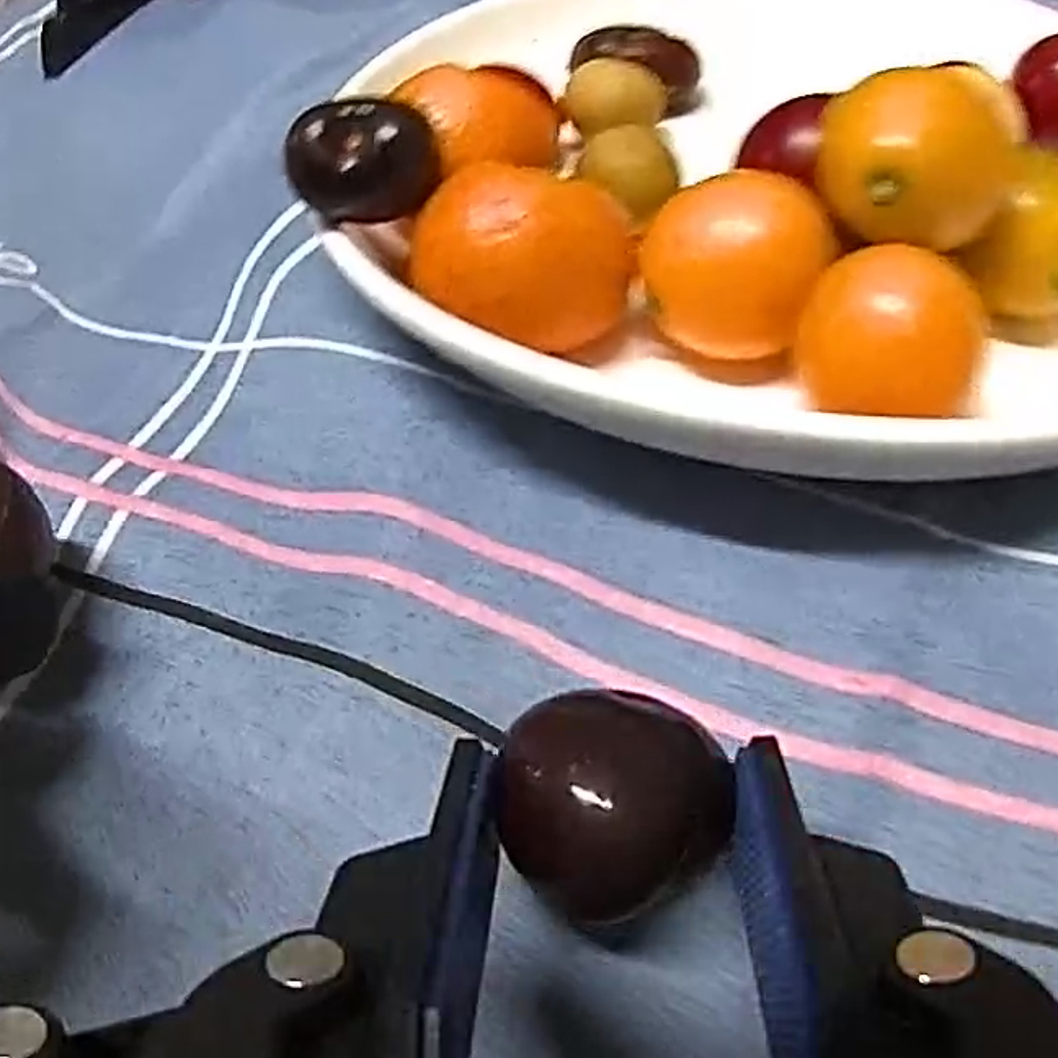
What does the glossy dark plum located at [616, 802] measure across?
about 2.7 centimeters
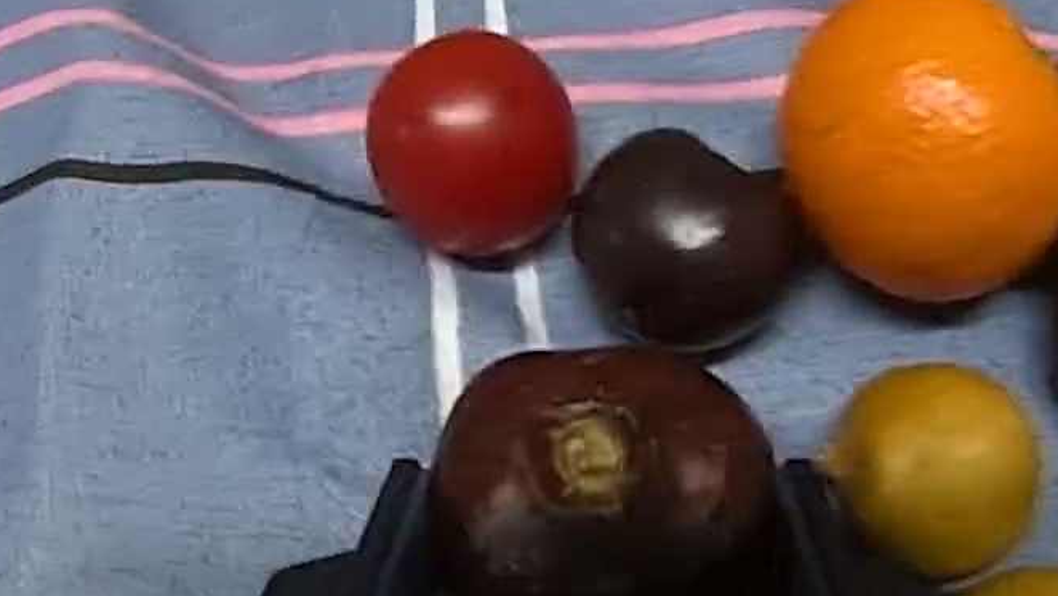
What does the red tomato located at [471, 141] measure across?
about 3.0 centimeters
